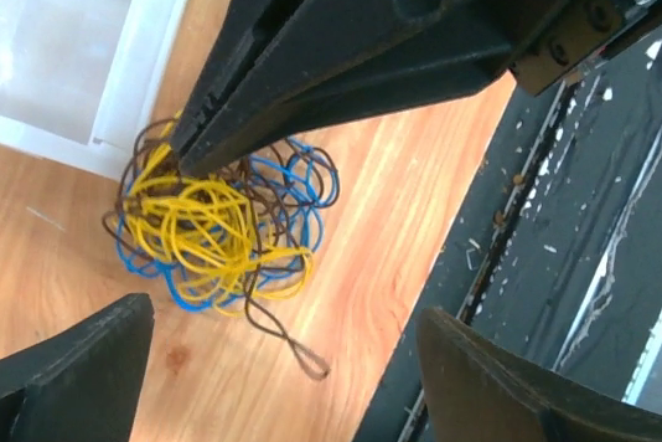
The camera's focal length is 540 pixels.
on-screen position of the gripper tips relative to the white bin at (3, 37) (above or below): Below
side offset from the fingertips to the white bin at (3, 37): Left 150 mm
